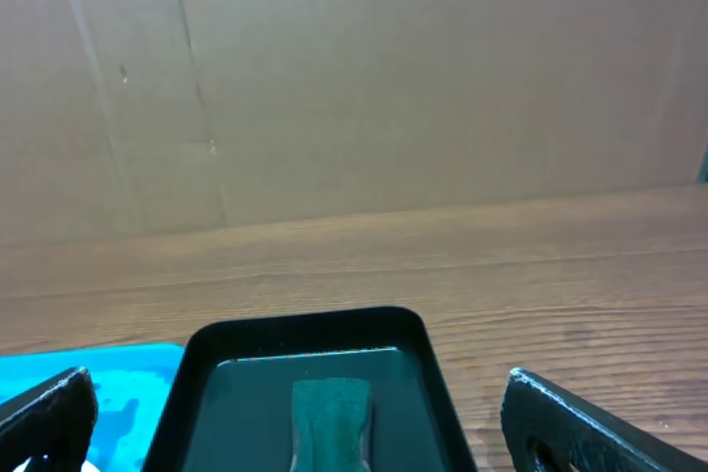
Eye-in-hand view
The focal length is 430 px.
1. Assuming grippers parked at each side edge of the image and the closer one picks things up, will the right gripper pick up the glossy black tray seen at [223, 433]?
no
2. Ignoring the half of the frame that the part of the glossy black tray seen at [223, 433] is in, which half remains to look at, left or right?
right
